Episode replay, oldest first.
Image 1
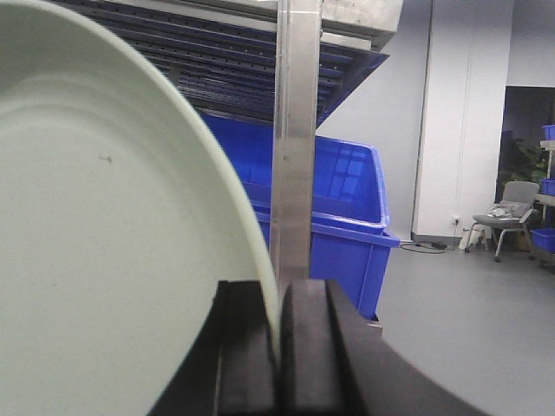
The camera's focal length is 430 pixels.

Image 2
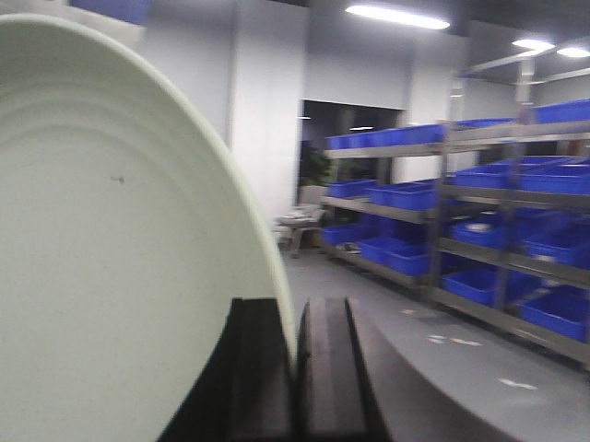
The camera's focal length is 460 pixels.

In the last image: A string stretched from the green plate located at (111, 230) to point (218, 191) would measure 5.2cm.
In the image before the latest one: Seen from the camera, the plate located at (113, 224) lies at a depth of 15.0cm.
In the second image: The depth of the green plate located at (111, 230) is 15.9cm.
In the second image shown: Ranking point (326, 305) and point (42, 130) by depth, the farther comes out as point (42, 130).
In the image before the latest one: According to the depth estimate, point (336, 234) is 73.4cm from the camera.
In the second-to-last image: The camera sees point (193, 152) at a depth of 12.9cm.
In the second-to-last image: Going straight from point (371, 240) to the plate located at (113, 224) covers 63.6cm.
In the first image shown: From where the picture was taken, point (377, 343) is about 8.5cm away.
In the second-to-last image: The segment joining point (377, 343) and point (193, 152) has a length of 7.6cm.
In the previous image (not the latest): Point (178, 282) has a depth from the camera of 14.3cm.
